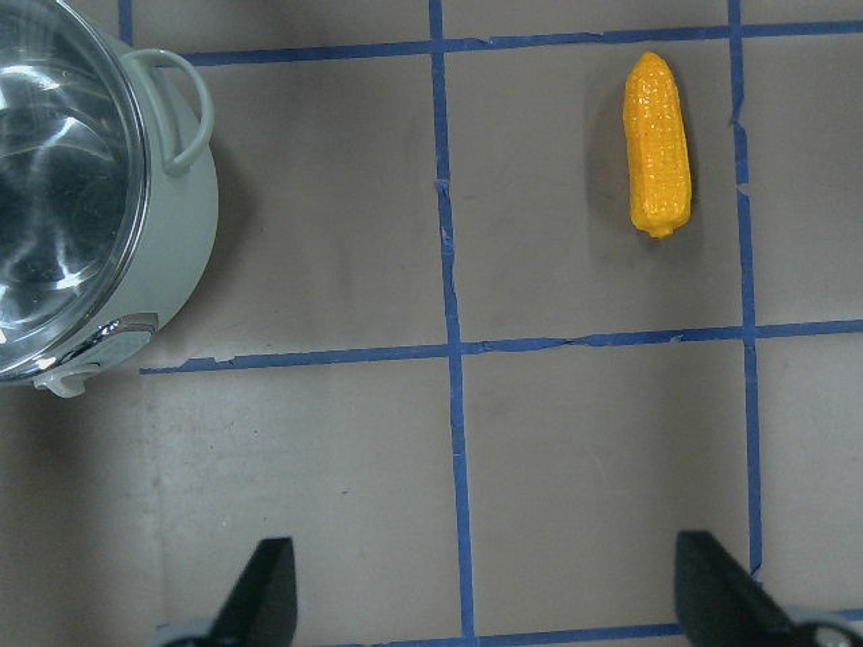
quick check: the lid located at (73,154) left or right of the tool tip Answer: Left
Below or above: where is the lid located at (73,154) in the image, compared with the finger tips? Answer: Above
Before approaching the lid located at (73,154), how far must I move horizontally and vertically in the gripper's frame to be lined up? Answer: 24.6 centimeters to the left, 14.5 centimeters up
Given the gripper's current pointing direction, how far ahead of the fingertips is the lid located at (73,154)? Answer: 25.7 centimeters
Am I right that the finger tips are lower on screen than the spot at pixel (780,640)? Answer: No
